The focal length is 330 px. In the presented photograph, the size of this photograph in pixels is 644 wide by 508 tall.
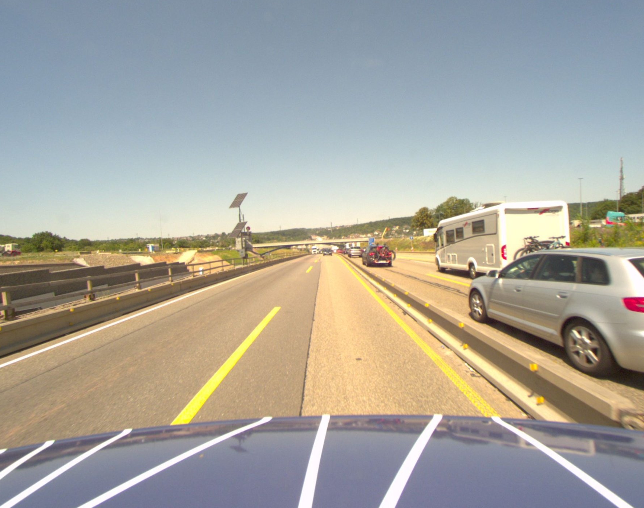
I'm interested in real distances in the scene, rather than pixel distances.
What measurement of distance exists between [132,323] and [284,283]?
7878 millimetres

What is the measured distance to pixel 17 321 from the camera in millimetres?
10689

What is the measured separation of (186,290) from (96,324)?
16.3ft

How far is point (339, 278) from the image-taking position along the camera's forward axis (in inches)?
650

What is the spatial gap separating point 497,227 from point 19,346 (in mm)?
12449

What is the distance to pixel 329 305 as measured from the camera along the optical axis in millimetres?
9318

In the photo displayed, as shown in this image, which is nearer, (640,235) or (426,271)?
(426,271)

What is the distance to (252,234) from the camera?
90.9ft

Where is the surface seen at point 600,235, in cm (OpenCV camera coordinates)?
(2156, -146, 2528)

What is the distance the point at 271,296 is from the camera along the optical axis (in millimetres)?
11435

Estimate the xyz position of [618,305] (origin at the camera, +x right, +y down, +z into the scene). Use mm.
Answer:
(3280, 571, 3627)

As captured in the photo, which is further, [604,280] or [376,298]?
[376,298]

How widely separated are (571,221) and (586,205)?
636mm

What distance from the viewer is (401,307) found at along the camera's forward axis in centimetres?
783

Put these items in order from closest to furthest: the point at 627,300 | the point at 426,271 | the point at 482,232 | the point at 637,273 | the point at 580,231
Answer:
the point at 637,273
the point at 627,300
the point at 580,231
the point at 482,232
the point at 426,271

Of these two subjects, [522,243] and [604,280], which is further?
[522,243]

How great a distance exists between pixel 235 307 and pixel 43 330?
4.21 m

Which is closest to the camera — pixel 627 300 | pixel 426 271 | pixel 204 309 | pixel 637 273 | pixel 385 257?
pixel 637 273

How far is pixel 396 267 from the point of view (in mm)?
22820

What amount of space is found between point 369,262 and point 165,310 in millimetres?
15025

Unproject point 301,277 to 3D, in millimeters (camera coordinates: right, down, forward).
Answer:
(-1083, 1266, 17923)

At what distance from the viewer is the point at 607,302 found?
12.0ft

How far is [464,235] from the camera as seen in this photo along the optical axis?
13.7 m
